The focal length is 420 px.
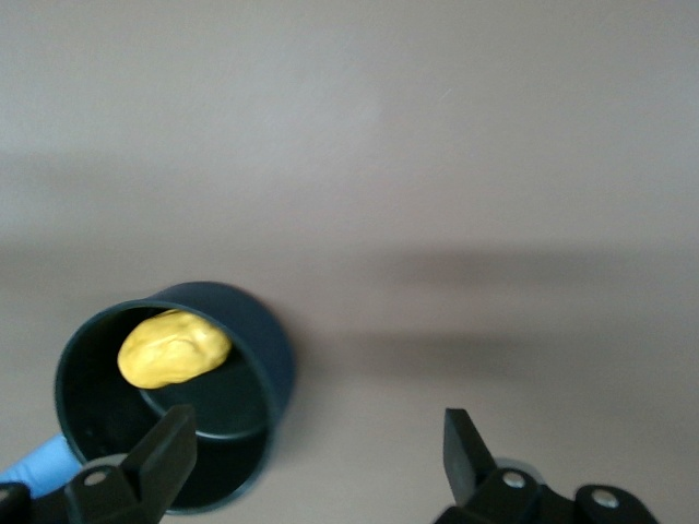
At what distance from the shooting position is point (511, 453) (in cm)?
36.6

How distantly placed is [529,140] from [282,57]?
0.658 ft

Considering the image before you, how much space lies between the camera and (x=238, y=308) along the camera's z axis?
1.059 feet

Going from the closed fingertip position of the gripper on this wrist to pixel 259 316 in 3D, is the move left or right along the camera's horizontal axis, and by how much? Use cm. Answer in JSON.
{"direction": "left", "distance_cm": 6.3}

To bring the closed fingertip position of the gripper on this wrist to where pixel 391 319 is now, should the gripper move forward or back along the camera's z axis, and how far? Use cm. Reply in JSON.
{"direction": "forward", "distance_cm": 19.4}

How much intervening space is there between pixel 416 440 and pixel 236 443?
0.157 metres

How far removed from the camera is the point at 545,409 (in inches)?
14.00

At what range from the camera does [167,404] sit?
36.4 centimetres

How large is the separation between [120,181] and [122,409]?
0.631 ft

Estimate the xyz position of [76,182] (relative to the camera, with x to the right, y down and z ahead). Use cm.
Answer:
(-24.0, -7.1, 36.6)

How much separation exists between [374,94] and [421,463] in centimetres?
31.9

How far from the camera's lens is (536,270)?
33.6 cm

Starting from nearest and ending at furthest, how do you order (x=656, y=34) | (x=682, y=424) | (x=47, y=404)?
(x=656, y=34), (x=682, y=424), (x=47, y=404)

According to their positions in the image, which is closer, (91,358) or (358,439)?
(91,358)

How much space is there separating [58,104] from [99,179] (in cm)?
7.0

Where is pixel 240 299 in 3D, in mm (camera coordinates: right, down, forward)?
(-90, 29, 342)

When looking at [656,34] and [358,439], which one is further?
[358,439]

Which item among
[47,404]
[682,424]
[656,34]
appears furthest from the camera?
[47,404]

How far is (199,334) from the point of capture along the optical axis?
31.3cm

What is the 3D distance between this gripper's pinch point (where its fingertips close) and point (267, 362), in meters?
0.138

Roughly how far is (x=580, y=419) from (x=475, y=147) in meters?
0.243

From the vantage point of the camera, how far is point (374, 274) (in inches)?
13.90

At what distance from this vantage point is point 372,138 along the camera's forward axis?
0.333 m

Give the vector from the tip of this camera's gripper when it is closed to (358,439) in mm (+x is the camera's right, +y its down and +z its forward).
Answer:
(17, 100, 219)

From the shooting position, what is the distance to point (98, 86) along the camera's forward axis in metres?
0.347

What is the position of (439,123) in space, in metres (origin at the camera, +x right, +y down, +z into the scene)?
(0.067, -0.108, 0.325)
